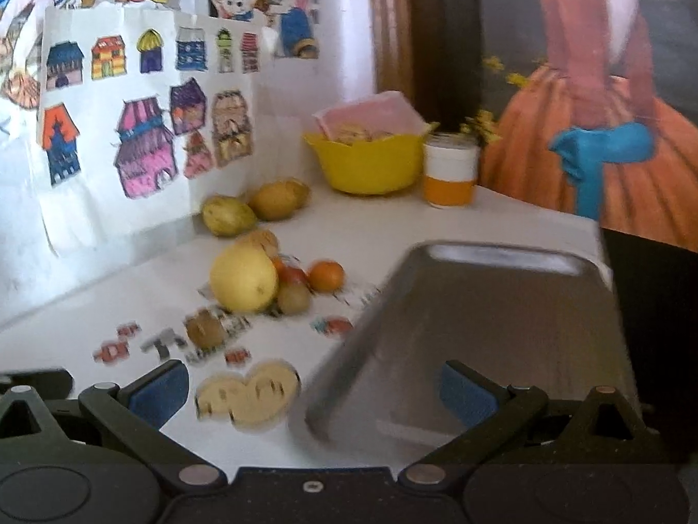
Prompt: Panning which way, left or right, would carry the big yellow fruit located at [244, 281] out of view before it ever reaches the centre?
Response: right

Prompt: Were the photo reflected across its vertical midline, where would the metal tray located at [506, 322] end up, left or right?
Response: left

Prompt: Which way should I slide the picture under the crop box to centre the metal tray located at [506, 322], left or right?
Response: left

